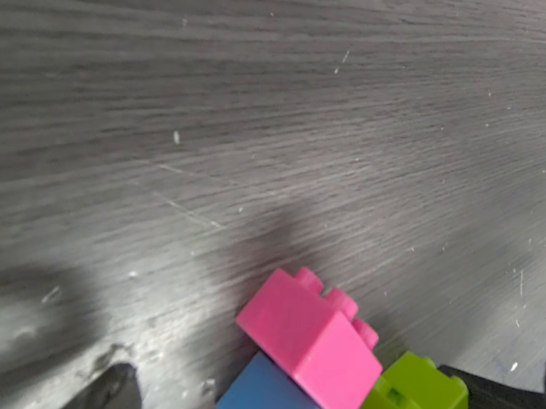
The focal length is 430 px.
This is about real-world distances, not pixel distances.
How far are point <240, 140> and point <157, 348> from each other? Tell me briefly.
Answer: About 5.7 centimetres.
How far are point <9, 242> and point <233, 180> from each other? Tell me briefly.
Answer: About 5.2 centimetres.
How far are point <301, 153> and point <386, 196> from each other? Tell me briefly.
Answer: About 4.5 centimetres.
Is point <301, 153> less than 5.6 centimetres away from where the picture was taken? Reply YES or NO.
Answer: NO.
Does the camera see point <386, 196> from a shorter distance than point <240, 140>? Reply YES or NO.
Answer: NO.
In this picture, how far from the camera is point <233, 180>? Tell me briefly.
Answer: Depth: 12.5 centimetres.
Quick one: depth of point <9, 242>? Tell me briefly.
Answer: Somewhere near 10.0 centimetres.
